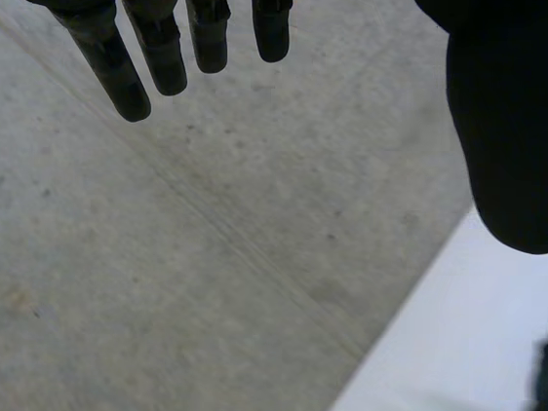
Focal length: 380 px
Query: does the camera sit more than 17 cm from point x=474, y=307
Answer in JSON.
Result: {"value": true}
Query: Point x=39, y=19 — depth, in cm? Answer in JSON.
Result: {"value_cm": 58.7}
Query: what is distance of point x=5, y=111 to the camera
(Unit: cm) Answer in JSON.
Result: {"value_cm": 54.4}
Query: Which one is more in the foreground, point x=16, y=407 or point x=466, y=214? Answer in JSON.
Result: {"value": "point x=16, y=407"}
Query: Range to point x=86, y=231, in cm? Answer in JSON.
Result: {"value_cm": 52.6}
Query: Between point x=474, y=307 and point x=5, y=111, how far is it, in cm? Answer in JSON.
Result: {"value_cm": 66.2}
